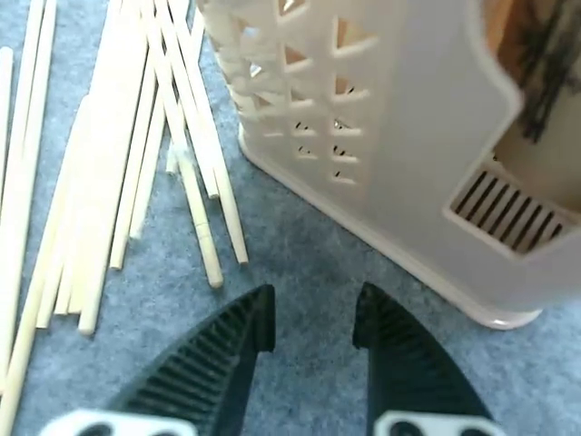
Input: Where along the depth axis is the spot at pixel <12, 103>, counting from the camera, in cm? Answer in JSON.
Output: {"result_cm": 19.9}
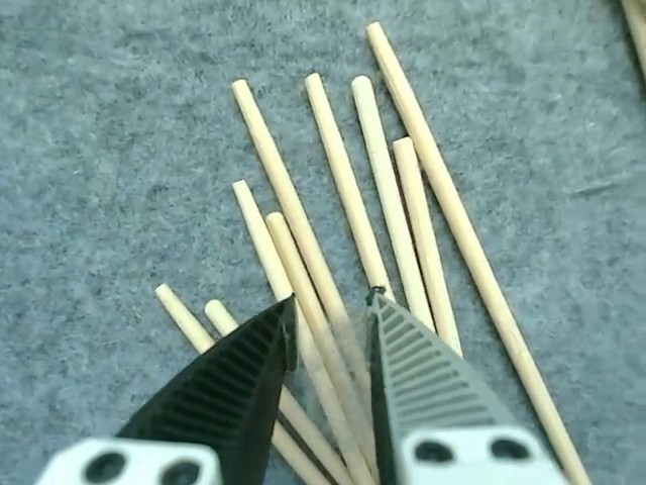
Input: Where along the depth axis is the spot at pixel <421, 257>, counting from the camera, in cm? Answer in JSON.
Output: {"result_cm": 13.3}
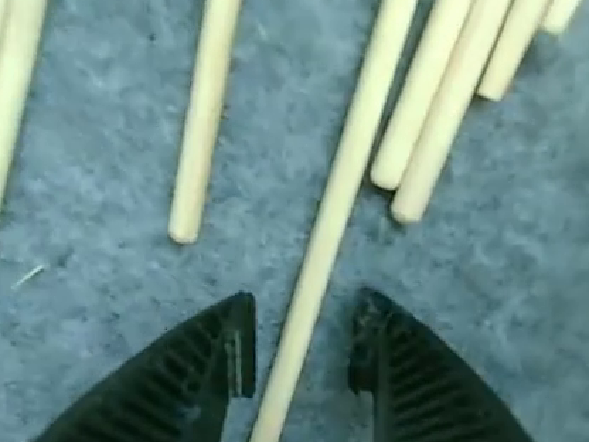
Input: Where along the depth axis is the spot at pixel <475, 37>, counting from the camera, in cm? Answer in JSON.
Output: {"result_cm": 10.6}
